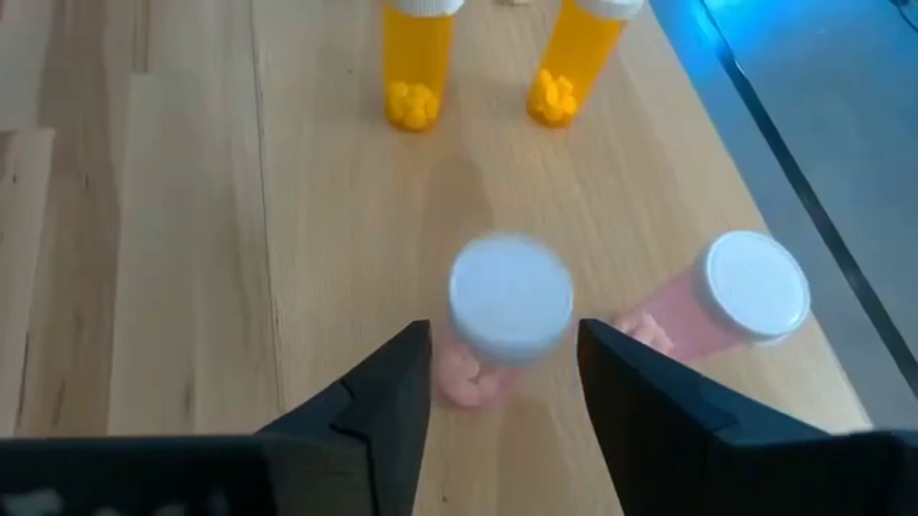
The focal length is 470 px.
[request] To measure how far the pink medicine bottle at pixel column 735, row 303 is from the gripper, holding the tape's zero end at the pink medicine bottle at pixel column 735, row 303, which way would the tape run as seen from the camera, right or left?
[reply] left
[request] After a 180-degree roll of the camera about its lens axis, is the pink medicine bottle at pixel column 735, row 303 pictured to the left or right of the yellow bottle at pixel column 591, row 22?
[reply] left
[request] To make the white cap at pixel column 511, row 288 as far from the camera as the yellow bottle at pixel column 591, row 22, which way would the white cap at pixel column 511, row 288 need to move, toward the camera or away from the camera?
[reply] away from the camera
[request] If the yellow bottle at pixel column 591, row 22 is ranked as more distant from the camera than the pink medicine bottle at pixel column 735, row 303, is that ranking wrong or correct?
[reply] correct
